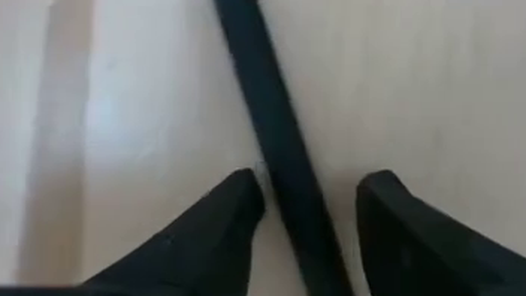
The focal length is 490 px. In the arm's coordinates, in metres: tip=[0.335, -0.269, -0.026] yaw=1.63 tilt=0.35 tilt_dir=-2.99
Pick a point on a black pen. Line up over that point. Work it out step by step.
Black pen: at (265, 108)
Where the gripper would land: (305, 196)
Offset right in the picture ≈ -0.009 m
Offset up in the picture ≈ 0.021 m
Picture right, in the arm's axes = (cos(yaw), sin(yaw)) = (cos(1.63), sin(1.63)) = (-0.059, 0.998)
Picture up, in the arm's axes = (-sin(yaw), cos(yaw)) = (-0.998, -0.059)
Move = offset right × picture right + offset up × picture up = -0.009 × (-0.059, 0.998) + 0.021 × (-0.998, -0.059) = (-0.020, -0.010) m
Goal = tip + move = (0.335, -0.269) + (-0.020, -0.010) = (0.315, -0.279) m
Length of the move = √((-0.020)² + (-0.010)²) = 0.022 m
Lined up before moving (within 0.02 m)? 0.022 ≥ 0.02, so no
